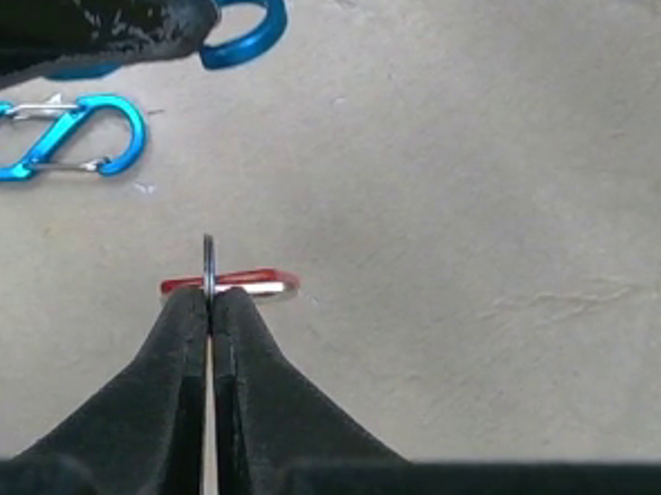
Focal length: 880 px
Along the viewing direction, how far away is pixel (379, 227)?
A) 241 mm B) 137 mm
A
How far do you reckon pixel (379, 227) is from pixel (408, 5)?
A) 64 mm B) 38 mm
A
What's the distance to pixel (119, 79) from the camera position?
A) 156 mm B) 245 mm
B
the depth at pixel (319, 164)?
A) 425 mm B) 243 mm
B
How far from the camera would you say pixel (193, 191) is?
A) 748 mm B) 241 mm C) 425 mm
B
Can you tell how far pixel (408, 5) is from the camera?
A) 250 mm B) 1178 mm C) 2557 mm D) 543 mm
A
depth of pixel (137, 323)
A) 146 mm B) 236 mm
B
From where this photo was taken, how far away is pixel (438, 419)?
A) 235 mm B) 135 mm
A
